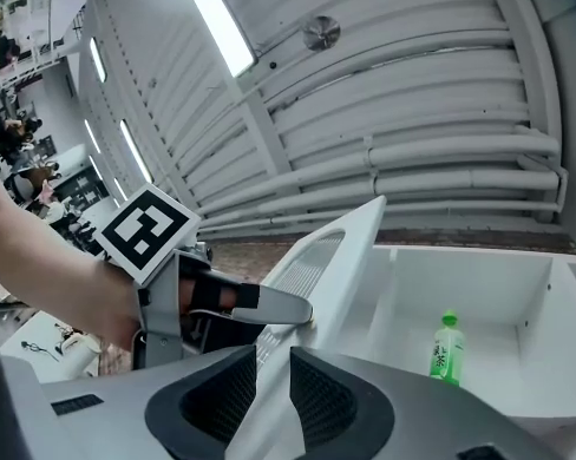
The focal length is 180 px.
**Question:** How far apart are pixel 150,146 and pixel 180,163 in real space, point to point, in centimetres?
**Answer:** Looks like 55.7 cm.

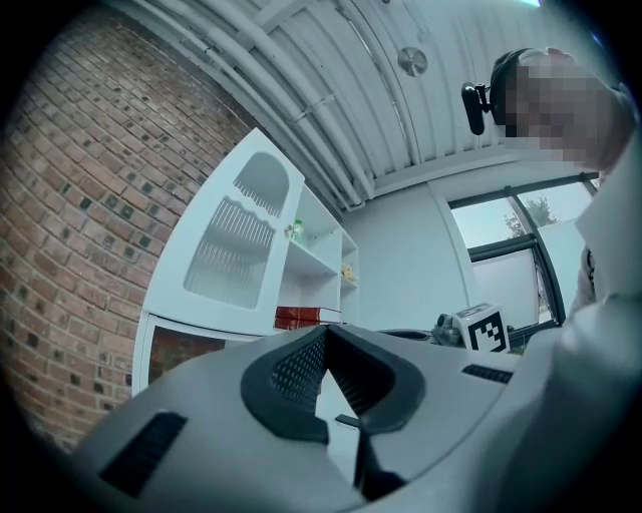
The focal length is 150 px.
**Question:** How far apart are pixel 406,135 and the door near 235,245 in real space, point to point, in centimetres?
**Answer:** Looks like 176.3 cm.

